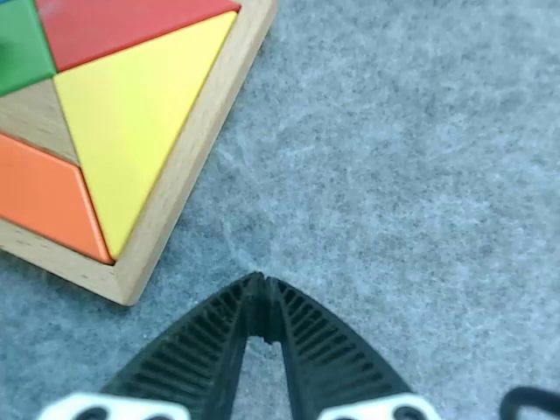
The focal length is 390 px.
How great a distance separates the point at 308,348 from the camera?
0.304 feet

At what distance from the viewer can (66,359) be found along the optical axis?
132mm

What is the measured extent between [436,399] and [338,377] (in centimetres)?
6.5

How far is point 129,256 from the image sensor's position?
0.423 ft

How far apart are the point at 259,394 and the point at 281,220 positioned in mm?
58

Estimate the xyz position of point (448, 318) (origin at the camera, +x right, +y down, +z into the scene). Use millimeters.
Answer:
(53, 36, 134)

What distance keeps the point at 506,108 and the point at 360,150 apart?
55 mm

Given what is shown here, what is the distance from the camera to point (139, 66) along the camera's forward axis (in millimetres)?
137

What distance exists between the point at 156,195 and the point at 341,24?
9.3cm

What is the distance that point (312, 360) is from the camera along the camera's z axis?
0.09 m

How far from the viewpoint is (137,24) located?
0.456ft

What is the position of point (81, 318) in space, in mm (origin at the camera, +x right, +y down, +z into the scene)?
(-71, 37, 134)

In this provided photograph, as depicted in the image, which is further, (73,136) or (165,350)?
(73,136)

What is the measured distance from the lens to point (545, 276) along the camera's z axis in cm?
13.6

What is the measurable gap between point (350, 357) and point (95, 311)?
0.09 metres

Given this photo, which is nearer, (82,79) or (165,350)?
(165,350)

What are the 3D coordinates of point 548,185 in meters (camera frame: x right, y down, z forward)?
(0.091, -0.009, 0.140)

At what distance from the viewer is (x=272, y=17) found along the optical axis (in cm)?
14.5

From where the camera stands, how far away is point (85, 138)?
0.13 metres

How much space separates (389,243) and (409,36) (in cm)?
7.8
